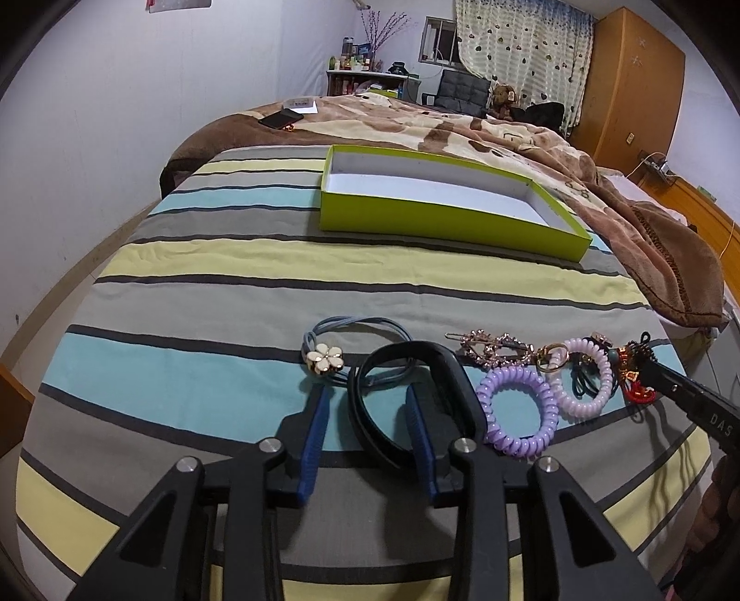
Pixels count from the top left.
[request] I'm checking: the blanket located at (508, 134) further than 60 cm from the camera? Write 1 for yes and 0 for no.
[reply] 1
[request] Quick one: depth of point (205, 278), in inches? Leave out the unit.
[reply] 6.7
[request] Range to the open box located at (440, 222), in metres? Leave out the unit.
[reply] 0.213
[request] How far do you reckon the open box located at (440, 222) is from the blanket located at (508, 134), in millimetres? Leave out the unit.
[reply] 1281
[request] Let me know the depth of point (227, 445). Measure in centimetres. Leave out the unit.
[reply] 10.4
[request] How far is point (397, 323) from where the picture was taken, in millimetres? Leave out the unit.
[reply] 160
